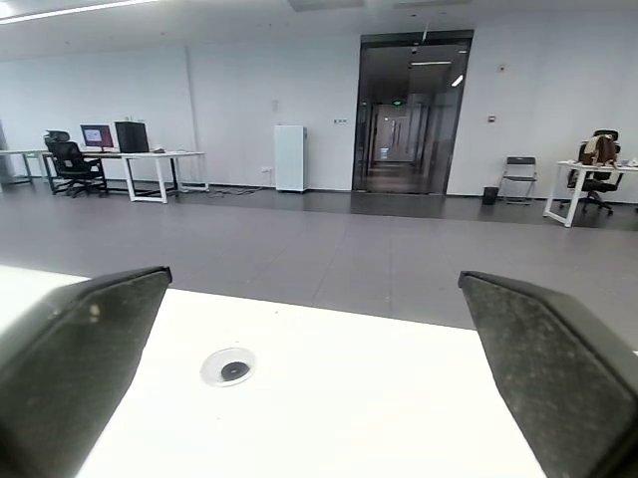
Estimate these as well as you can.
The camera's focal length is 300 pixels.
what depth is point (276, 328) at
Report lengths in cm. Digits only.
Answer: 36.3
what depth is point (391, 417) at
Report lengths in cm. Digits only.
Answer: 25.2
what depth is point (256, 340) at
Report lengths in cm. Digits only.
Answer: 34.2
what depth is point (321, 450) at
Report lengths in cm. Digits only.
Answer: 22.4
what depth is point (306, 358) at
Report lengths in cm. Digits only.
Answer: 31.5
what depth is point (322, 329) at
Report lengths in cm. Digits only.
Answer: 36.6
